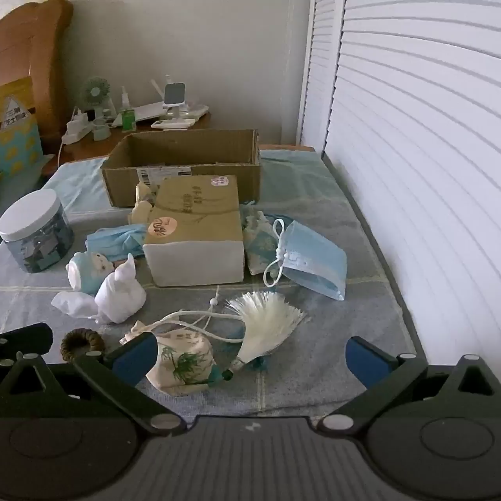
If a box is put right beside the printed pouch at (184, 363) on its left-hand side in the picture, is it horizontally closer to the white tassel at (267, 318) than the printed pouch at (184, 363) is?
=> No
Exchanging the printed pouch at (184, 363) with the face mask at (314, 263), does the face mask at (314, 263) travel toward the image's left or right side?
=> Left
